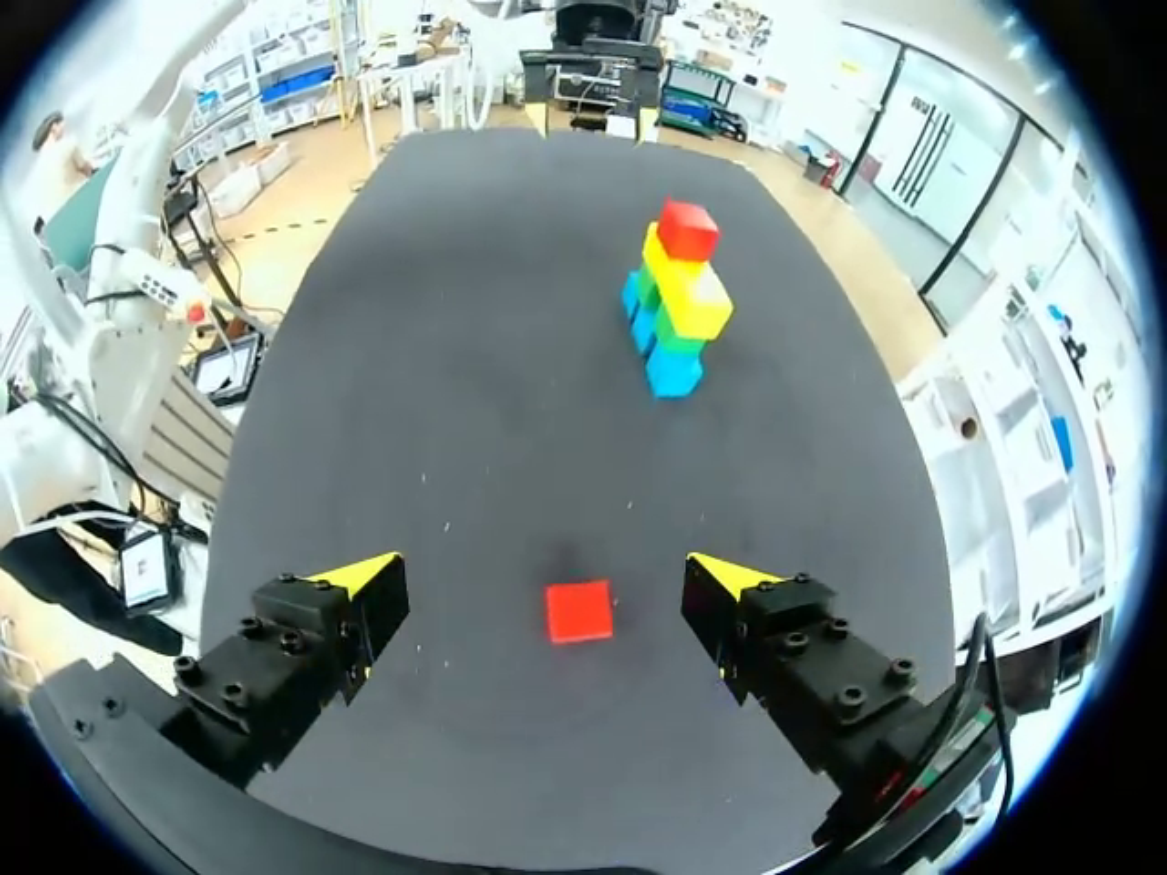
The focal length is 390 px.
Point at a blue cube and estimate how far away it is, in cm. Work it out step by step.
Location: (675, 372)
Edge pixels: (645, 368), (699, 380)
Size in the image = √((699 - 645)² + (380 - 368)²) = 55 px
Real size ≈ 4.1 cm
Depth = focal length × real size / size in the image = 390 × 4.1 / 55 = 29.1 cm
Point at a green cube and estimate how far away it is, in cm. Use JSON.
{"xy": [666, 338], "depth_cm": 25.6}
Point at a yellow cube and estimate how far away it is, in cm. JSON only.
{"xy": [699, 305], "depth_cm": 21.6}
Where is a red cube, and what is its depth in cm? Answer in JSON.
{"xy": [686, 228], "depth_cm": 20.6}
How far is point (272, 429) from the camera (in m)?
0.235
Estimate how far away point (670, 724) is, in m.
0.170
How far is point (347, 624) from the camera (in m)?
0.066
